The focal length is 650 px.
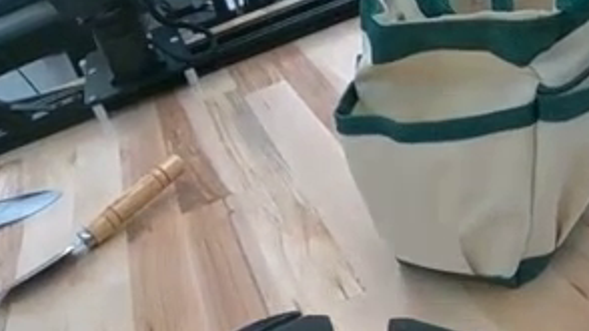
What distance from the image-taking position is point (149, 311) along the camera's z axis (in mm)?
391

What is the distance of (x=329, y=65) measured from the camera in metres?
0.655

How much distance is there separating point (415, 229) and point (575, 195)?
76 millimetres

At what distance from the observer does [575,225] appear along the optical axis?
0.347 metres

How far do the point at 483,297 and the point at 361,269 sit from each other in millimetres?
74

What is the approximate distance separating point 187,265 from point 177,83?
0.353 meters

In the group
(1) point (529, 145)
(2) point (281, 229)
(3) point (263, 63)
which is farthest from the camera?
(3) point (263, 63)

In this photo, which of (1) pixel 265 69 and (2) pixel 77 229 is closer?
(2) pixel 77 229

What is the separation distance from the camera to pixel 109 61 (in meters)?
0.732

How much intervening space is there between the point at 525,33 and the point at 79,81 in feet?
2.060

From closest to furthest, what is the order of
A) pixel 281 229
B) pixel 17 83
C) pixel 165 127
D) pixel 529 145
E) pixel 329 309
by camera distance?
pixel 529 145 < pixel 329 309 < pixel 281 229 < pixel 165 127 < pixel 17 83

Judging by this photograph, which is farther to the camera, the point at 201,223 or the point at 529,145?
the point at 201,223

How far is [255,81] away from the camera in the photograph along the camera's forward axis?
0.674m

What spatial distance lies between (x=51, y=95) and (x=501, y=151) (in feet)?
2.053

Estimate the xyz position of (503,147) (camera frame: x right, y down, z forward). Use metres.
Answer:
(0.088, -0.007, 0.275)

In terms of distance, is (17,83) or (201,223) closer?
(201,223)

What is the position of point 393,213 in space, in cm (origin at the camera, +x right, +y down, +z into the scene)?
(4.9, 2.4, 32.0)

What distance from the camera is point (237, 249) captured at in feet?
1.387

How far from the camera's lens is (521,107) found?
0.266 metres

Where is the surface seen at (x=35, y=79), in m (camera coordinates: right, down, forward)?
(-0.375, -0.123, 0.955)

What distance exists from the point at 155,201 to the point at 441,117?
29.1 cm

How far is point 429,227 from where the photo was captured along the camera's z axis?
1.032 feet

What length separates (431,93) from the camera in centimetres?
27.6
